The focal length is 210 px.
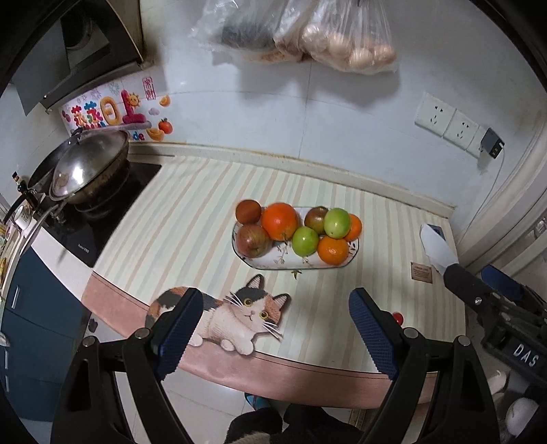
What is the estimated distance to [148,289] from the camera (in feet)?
1.244

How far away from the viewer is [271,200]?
0.531 metres

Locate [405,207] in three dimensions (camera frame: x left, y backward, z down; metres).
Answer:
(-0.397, -0.545, -0.074)

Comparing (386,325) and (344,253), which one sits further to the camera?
(344,253)

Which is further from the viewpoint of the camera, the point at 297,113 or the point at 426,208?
the point at 426,208

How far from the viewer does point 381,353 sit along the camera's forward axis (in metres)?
0.070

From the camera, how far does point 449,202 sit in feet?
1.634

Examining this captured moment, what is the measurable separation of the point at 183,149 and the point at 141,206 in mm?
239

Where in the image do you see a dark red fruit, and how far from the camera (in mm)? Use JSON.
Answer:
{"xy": [248, 211], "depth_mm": 417}

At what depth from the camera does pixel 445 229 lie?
0.507m

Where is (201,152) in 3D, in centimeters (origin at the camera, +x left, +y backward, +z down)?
(23.5, -60.6, -25.1)

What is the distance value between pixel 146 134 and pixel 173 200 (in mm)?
328

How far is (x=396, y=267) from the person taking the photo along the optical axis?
43.5 cm

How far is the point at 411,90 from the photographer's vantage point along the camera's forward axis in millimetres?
305

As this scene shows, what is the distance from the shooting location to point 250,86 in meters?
0.411

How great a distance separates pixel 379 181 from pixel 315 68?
0.354m

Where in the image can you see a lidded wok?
[87,167]

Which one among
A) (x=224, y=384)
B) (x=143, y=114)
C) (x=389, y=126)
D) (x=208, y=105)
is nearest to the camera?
(x=224, y=384)

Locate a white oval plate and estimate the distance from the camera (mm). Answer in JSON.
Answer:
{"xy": [269, 263], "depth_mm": 416}

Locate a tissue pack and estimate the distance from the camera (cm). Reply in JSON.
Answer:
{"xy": [437, 246], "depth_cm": 43.5}

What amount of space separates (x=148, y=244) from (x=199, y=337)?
25.6 centimetres
